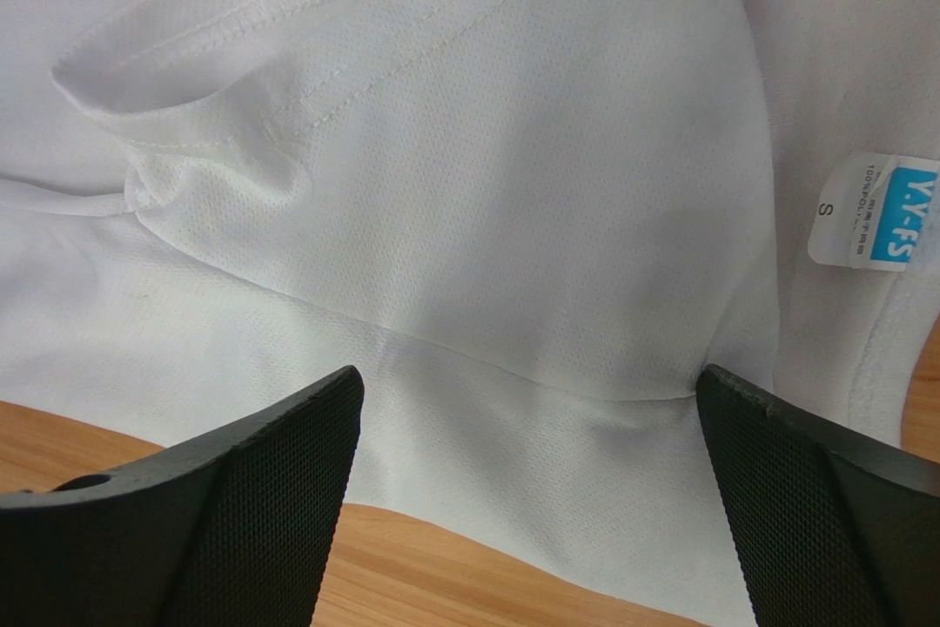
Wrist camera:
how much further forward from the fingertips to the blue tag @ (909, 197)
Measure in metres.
0.019m
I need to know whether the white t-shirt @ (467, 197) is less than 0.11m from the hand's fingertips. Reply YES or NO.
YES
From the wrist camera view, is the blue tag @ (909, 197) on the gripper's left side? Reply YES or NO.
NO
